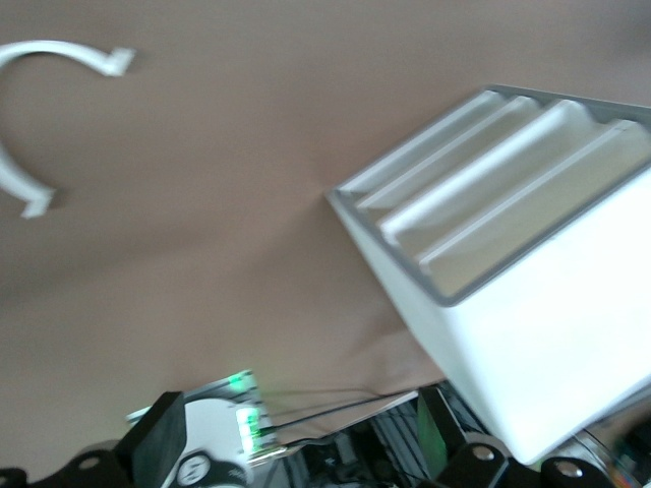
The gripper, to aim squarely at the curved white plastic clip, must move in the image up.
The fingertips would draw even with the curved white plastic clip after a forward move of 239 millimeters.
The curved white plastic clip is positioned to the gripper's left.
